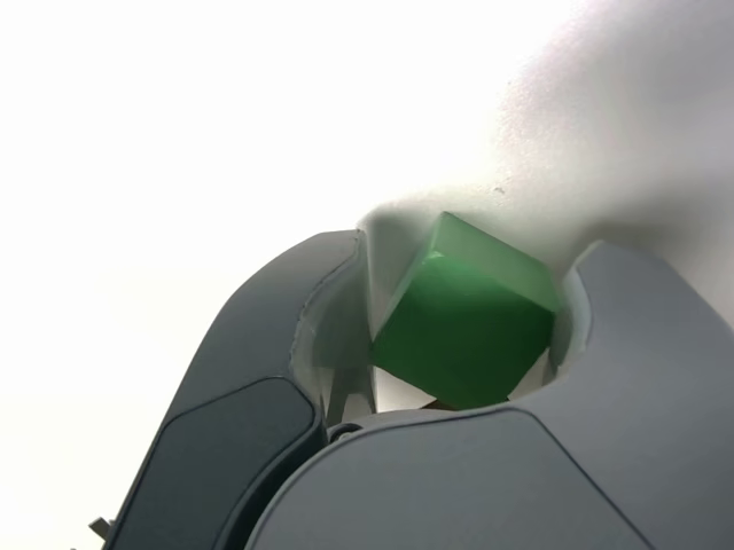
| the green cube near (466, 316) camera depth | 11.5 centimetres |
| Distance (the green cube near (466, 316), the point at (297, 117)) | 8.4 centimetres |
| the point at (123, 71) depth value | 15.4 centimetres |
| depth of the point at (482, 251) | 12.5 centimetres |
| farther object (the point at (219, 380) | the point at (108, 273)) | the point at (108, 273) |
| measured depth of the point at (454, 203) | 14.4 centimetres |
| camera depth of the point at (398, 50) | 13.0 centimetres |
